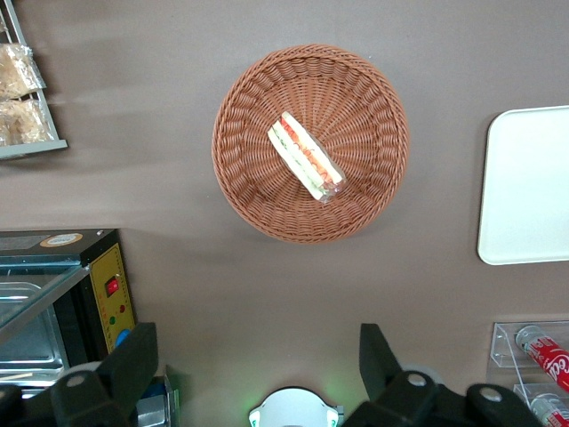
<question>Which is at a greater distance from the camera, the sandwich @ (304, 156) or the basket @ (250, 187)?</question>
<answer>The basket, by depth.</answer>
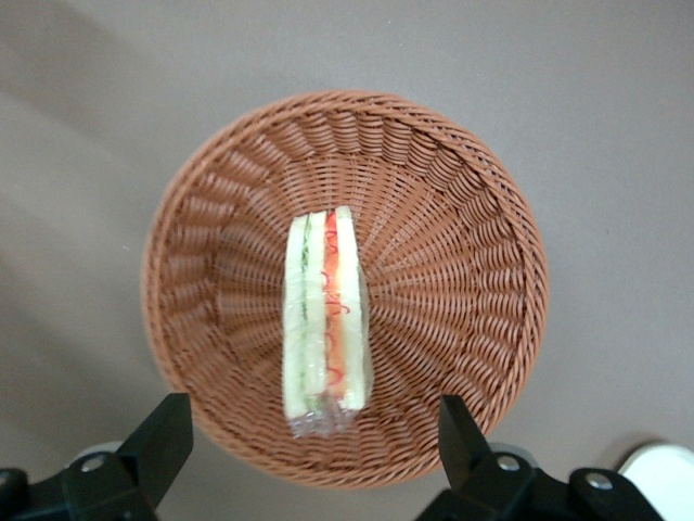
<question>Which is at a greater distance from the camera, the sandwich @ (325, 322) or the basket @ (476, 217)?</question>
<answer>The basket, by depth.</answer>
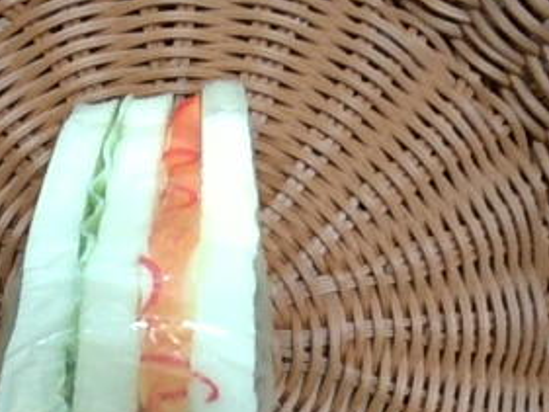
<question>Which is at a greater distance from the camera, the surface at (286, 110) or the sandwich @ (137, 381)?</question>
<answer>The surface at (286, 110), by depth.</answer>
